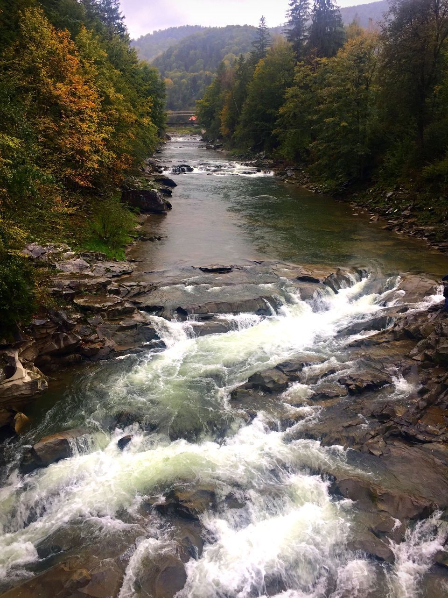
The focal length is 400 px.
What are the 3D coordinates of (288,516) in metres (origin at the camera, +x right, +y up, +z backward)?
(1.54, -5.21, -9.48)

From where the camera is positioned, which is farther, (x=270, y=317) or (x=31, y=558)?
(x=270, y=317)

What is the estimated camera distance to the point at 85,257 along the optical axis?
21.2m

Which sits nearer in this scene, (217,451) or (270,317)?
(217,451)

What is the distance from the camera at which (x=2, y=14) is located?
78.2 feet

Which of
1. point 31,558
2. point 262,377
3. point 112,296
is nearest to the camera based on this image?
point 31,558

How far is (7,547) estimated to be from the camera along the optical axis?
28.5 ft

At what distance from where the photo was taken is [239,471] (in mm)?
10508

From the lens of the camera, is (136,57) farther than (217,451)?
Yes

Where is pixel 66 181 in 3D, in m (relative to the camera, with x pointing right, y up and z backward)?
(-10.27, 7.68, -25.77)

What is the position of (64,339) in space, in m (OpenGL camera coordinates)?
(-5.96, -1.51, -14.79)

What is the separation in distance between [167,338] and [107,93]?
21.1m

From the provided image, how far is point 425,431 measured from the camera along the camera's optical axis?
11.0 m

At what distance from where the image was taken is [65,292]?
16.8 meters

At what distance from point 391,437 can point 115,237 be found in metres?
19.5

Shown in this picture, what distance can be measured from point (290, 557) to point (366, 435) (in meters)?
4.11

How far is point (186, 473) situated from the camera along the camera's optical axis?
34.1ft

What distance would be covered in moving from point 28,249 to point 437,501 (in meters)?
15.7

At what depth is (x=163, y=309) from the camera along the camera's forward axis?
58.7 feet

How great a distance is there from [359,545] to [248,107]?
7413cm

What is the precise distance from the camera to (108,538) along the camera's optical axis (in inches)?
345

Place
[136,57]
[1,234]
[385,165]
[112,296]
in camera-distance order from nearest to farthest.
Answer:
[1,234] < [112,296] < [385,165] < [136,57]

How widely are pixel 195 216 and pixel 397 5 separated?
22.2m
